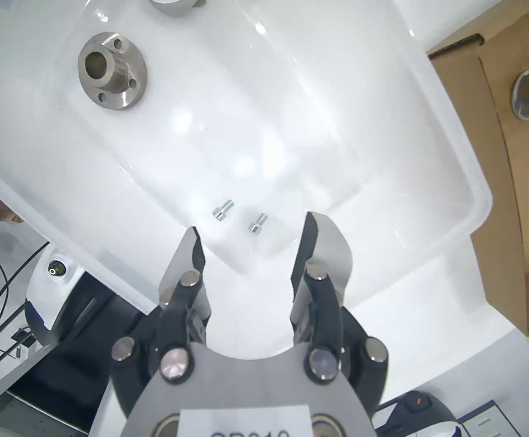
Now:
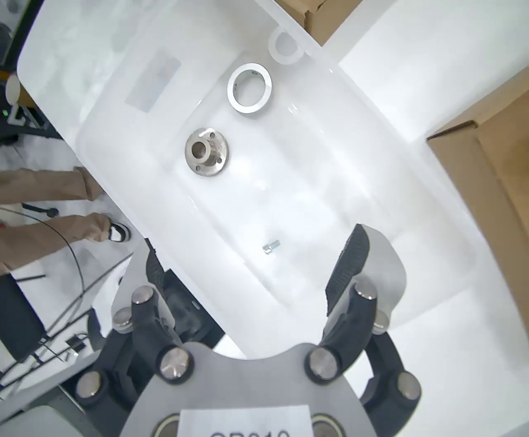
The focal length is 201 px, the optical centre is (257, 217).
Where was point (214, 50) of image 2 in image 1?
out of view
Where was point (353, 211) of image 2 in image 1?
[320, 155]
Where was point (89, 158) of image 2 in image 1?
out of view
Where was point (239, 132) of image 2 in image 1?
[160, 39]
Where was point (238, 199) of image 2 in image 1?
[169, 143]
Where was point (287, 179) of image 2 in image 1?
[235, 113]
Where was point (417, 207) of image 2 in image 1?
[391, 148]
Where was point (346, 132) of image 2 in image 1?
[312, 43]
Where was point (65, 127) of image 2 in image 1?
out of view
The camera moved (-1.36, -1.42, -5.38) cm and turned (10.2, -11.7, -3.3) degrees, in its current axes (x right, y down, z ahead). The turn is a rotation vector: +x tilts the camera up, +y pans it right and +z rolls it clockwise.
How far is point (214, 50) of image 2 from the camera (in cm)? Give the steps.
Match in image 1: out of view, so can't triangulate
Depth by eye ≈ 22.0 cm
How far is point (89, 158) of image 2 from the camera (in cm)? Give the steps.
Match in image 1: out of view, so can't triangulate
Depth by eye ≈ 19.5 cm
